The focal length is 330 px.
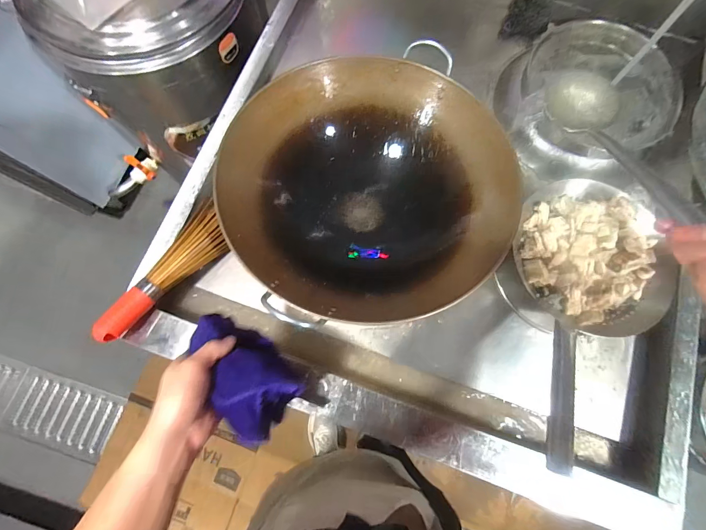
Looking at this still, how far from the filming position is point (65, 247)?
1434 mm

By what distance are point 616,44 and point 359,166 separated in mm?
639

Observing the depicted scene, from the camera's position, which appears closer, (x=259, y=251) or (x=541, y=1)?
(x=259, y=251)

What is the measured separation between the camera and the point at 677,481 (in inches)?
21.46

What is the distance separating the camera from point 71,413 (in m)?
1.27

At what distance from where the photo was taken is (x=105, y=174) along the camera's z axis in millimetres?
1283

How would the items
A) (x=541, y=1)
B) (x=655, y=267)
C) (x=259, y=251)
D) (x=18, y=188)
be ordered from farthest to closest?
(x=18, y=188) → (x=541, y=1) → (x=655, y=267) → (x=259, y=251)

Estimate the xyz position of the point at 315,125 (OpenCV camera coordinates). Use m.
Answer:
(-0.075, -0.278, 0.657)

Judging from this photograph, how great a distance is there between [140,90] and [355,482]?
109.2cm

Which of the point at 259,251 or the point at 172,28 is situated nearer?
the point at 259,251

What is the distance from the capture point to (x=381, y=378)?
24.60 inches

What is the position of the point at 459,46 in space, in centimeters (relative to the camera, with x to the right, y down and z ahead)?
(27.9, -57.4, 86.6)

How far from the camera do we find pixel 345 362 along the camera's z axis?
24.68 inches

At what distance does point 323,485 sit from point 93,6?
1.01 m

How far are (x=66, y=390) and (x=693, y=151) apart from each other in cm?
205.0

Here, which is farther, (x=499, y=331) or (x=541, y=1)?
(x=541, y=1)

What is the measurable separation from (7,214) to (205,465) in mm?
1351

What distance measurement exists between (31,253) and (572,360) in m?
1.95

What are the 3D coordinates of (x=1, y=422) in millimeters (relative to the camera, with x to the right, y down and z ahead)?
(-1324, 594, 1237)

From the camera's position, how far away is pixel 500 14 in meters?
0.82

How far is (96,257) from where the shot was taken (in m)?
1.49

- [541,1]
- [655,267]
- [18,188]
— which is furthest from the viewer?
[18,188]

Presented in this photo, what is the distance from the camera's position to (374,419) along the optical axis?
1.814 feet
